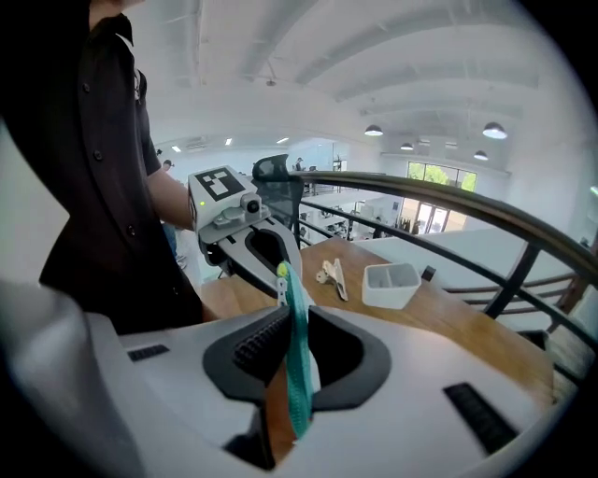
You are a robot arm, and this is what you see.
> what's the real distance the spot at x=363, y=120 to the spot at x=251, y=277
6.61 m.
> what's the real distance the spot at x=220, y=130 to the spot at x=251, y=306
5.27 m.
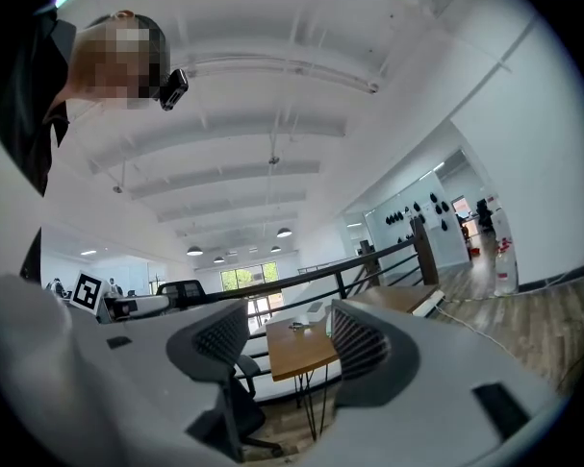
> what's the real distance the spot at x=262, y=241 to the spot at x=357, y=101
6.62 m.
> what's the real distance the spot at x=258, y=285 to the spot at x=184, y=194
4.06 m.
